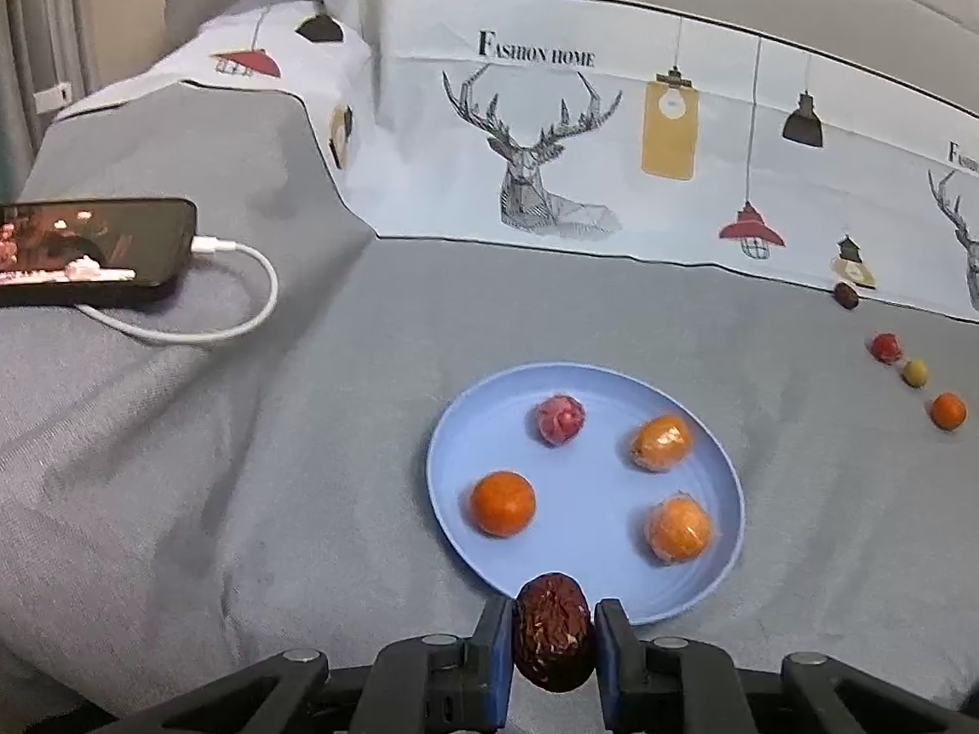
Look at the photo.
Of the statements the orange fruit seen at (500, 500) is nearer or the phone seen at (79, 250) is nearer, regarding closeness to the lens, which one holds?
The phone is nearer
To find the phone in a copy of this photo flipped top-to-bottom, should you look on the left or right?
Left
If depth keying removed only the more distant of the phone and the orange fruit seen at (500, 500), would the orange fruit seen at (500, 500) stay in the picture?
No
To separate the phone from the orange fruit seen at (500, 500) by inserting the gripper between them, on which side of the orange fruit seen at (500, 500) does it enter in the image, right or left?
Left
